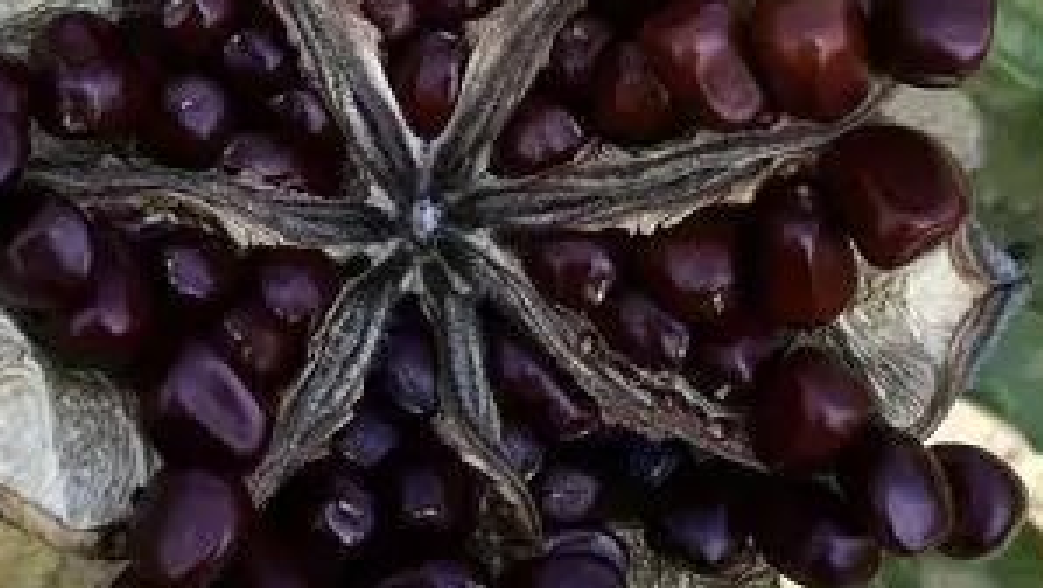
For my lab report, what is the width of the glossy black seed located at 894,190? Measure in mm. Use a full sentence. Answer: For the glossy black seed located at 894,190, the width is 9 mm.
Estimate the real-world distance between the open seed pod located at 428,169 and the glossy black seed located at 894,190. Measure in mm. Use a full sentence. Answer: The Euclidean distance from the open seed pod located at 428,169 to the glossy black seed located at 894,190 measures 33 mm.
